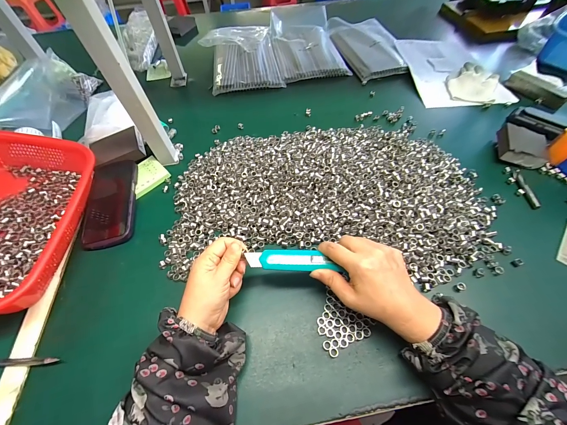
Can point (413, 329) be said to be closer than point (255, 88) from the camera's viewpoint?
Yes

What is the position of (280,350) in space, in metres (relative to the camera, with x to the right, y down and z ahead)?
(-0.004, 0.170, 0.297)

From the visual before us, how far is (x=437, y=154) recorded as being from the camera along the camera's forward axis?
0.451 metres

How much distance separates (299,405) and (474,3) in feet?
3.979

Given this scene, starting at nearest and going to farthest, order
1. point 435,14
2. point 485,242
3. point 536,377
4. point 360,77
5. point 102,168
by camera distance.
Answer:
point 536,377
point 485,242
point 102,168
point 360,77
point 435,14

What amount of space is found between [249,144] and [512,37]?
35.77 inches

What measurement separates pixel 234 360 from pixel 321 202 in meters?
0.252

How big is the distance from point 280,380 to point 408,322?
159 mm

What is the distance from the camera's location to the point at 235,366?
0.885 feet

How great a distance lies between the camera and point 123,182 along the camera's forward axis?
0.438 metres

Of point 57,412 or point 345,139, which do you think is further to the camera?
point 345,139

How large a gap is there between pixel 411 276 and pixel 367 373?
0.137 meters

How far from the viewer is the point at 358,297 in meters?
0.257

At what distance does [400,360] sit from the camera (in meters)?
0.284

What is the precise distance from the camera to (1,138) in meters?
0.410

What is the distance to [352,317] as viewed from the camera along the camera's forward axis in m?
0.306

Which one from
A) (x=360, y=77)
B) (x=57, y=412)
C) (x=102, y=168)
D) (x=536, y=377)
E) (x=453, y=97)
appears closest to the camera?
(x=536, y=377)

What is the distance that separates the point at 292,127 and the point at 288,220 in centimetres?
26.3

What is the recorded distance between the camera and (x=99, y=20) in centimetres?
29.7

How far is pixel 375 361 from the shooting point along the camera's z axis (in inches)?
11.31

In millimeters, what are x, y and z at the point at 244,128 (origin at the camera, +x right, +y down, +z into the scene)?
(-89, -189, 548)

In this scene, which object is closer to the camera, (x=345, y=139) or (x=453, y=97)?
(x=345, y=139)

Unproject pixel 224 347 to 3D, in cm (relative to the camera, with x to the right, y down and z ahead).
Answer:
(-6.3, 14.2, 25.5)
